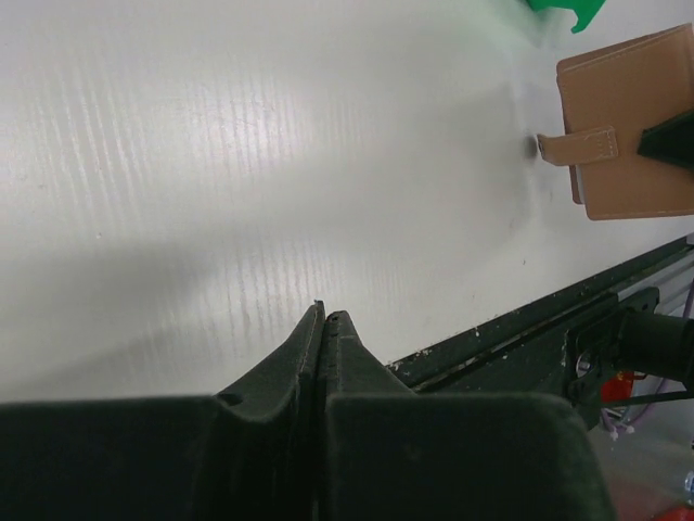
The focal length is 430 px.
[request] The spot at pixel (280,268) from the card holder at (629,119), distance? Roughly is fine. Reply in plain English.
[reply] Straight-line distance, the spot at pixel (280,268) to the card holder at (629,119): 23 centimeters.
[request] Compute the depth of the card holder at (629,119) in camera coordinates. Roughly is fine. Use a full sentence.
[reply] The camera depth at the card holder at (629,119) is 26 centimeters.
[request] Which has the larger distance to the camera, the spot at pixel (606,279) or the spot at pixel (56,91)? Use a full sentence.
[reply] Between the spot at pixel (606,279) and the spot at pixel (56,91), the greater distance from the camera belongs to the spot at pixel (606,279).
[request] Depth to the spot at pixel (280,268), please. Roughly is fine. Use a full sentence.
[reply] The camera sees the spot at pixel (280,268) at a depth of 22 centimeters.
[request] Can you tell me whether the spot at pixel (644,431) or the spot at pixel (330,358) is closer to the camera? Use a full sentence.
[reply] Of the spot at pixel (644,431) and the spot at pixel (330,358), nearest the camera position is the spot at pixel (330,358).
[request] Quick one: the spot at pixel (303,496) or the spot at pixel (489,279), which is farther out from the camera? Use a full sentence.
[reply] Of the spot at pixel (489,279) and the spot at pixel (303,496), the one sitting further away is the spot at pixel (489,279).
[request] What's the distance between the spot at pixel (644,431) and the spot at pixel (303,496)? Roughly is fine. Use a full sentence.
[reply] Measured point to point, the spot at pixel (644,431) and the spot at pixel (303,496) are 61 centimeters apart.
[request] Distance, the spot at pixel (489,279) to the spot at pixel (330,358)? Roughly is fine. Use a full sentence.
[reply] The real-world distance between the spot at pixel (489,279) and the spot at pixel (330,358) is approximately 25 centimeters.
